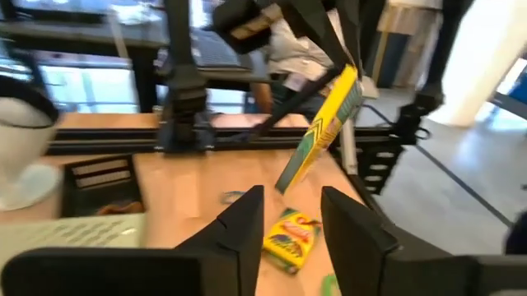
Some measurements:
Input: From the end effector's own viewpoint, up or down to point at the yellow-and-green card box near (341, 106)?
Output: up
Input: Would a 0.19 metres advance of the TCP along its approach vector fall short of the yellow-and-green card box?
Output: no
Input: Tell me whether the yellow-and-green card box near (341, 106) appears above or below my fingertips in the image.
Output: above
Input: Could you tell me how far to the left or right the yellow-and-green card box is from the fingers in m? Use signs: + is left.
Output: -0.04
